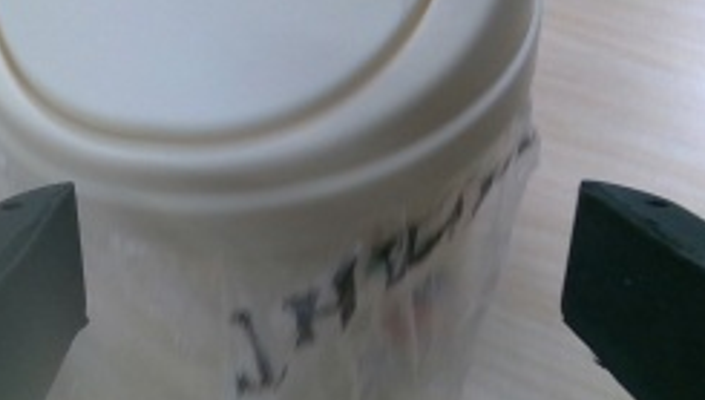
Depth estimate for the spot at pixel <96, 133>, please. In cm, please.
10.7 cm

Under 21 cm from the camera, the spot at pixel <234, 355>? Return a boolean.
True

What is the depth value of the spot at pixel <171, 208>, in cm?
11.0 cm

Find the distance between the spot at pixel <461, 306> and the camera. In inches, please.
9.5 in

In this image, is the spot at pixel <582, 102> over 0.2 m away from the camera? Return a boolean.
True

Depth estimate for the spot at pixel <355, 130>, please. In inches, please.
4.2 in

